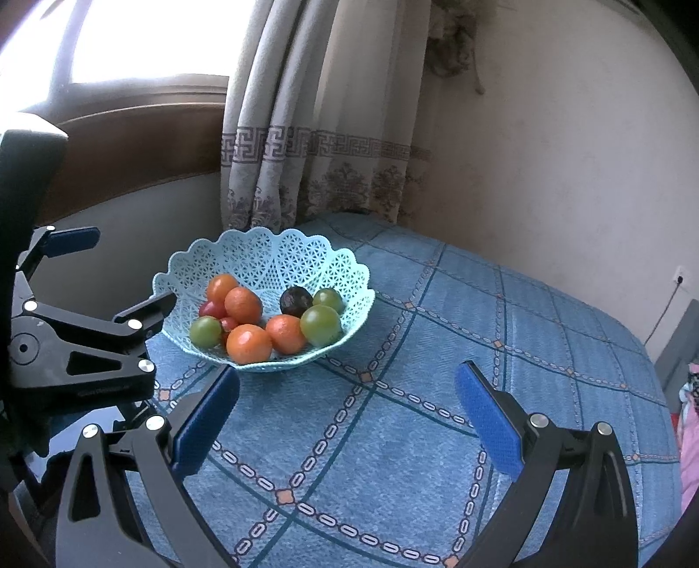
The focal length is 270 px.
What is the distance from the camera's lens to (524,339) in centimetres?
30.7

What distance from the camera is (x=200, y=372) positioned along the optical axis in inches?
7.93

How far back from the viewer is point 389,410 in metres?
0.21

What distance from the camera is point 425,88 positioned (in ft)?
2.76

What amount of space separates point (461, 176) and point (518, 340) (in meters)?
0.92

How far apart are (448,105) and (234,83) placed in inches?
38.84

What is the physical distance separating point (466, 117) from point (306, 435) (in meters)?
1.19

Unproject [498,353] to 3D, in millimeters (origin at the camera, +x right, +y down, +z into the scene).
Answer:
(183, 78, 281)

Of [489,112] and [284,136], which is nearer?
[284,136]

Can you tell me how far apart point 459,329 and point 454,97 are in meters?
1.05

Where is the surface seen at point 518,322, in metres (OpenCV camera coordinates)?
(0.253, 0.049, 0.338)

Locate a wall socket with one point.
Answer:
[680,280]

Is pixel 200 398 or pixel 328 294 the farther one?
pixel 328 294

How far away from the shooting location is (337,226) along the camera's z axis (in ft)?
1.59

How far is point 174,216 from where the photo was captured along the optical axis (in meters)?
0.33

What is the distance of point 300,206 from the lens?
485 mm

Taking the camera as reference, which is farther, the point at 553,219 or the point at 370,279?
the point at 553,219

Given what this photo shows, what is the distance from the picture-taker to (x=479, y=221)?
1.04 metres

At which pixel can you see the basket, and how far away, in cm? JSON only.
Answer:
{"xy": [266, 263], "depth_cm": 32.6}
